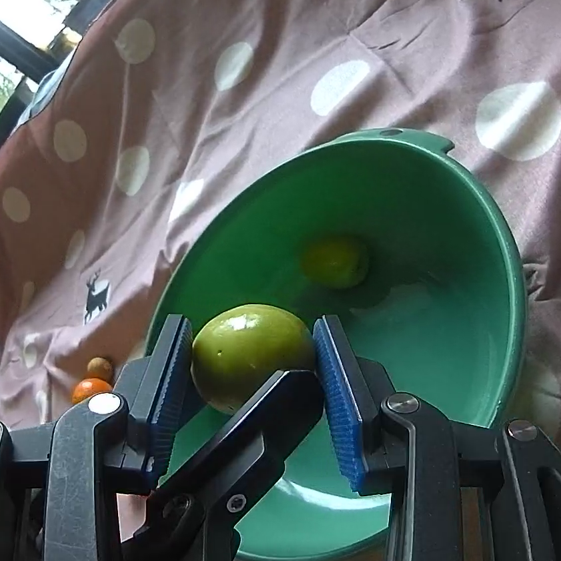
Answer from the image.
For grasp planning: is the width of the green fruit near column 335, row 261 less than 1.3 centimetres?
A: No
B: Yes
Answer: A
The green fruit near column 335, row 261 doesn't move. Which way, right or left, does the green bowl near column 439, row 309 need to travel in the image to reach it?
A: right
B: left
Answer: B
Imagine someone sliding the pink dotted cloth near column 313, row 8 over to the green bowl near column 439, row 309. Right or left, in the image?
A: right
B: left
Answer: A
